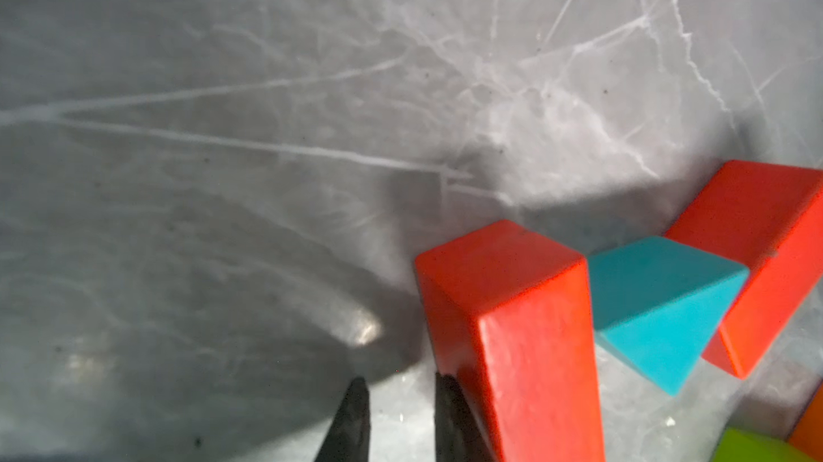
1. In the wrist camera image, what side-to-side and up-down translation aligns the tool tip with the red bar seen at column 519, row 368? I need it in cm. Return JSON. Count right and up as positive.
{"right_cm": 2.0, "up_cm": 2.4}
